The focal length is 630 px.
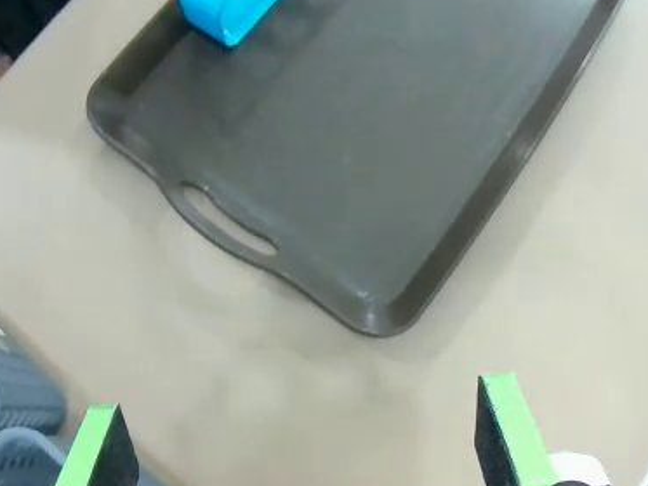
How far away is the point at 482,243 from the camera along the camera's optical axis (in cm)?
44.3

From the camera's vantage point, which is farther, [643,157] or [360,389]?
[643,157]

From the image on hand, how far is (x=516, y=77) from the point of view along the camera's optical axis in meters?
0.465

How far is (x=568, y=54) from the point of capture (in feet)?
1.522

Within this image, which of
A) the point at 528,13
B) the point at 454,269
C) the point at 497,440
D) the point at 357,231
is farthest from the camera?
the point at 528,13

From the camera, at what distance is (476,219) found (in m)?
0.419

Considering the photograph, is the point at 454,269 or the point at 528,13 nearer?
the point at 454,269

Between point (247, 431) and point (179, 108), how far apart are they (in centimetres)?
24.1

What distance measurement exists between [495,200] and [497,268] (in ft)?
0.168

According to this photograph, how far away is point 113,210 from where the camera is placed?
0.446m

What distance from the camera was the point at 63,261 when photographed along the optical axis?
0.438m

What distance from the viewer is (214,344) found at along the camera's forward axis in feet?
1.399

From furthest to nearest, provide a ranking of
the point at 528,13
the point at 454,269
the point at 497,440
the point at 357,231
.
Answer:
the point at 528,13 → the point at 357,231 → the point at 454,269 → the point at 497,440

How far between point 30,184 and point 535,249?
15.12 inches

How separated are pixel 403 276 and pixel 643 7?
13.09 inches

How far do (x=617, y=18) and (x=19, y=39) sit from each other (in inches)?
24.28

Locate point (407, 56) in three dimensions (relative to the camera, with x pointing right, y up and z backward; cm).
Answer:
(6.6, 14.2, -46.8)

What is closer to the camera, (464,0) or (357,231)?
(357,231)

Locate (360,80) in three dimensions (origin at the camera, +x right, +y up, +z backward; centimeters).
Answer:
(2.9, 12.1, -46.3)

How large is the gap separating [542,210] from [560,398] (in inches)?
5.33

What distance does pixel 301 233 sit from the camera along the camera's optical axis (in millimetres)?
439

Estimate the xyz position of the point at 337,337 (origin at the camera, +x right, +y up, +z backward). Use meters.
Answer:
(0.010, -0.064, -0.428)

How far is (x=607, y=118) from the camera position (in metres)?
0.464
